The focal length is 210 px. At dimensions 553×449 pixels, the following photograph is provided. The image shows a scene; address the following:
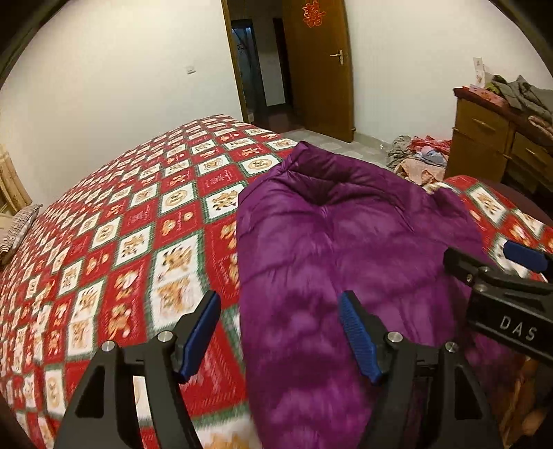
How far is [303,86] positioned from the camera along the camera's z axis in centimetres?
210.4

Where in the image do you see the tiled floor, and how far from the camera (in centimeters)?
(367, 152), 169.1 centimeters

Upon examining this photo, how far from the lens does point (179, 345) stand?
0.071m

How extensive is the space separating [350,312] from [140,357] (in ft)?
0.326

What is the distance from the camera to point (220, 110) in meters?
1.872

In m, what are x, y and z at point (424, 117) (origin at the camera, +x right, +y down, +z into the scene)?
(1.108, -0.896, 1.155)

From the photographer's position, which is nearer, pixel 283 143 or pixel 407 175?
pixel 283 143

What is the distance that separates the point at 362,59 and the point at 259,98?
1.942 metres

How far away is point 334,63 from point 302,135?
923mm

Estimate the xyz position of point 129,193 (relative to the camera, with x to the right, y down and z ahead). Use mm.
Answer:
(-407, -116, 480)

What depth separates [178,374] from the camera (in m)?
0.060

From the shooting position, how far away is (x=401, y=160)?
1.370 m

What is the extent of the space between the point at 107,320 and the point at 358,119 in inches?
89.98

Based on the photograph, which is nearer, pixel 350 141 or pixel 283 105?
pixel 350 141

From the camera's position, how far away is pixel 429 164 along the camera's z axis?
1084mm

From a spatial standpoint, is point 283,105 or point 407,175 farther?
point 283,105

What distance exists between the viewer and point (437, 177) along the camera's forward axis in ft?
3.285

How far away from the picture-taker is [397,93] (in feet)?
4.093

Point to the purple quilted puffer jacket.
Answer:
(346,249)

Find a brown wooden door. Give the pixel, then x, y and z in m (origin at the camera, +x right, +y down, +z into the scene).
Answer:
(318, 69), at (0.429, -1.758, 1.736)
